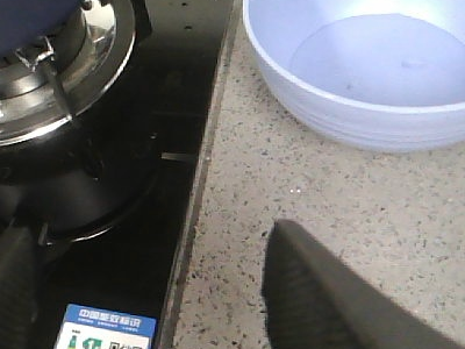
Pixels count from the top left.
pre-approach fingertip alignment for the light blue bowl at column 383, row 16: right by 0.14 m / up by 0.00 m
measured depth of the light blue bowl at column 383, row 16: 0.35 m
